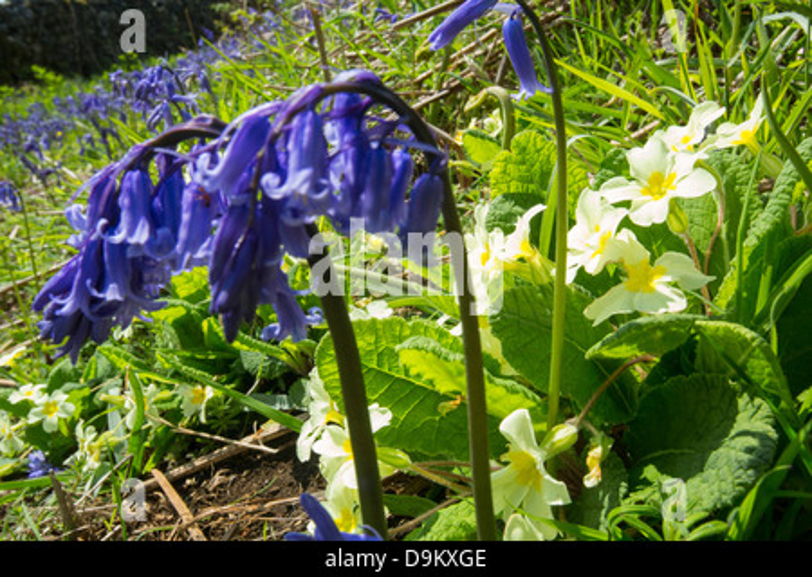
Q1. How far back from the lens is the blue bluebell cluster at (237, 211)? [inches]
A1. I'd estimate 9.9in.

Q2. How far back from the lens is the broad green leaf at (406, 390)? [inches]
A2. I'd estimate 14.7in.

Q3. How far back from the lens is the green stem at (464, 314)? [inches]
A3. I'd estimate 10.8in.

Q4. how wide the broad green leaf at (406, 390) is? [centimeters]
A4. 3.9cm

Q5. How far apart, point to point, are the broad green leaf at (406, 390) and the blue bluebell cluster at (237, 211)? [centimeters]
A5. approx 13.5cm

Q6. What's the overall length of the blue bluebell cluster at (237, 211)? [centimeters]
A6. Best guess, 8.8cm.

